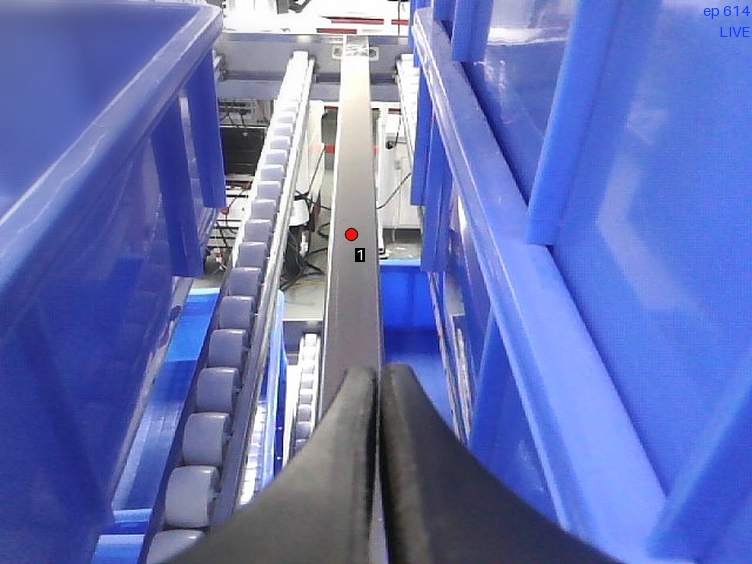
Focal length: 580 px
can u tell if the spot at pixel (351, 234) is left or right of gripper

left

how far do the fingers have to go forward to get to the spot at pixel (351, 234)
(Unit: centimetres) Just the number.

38

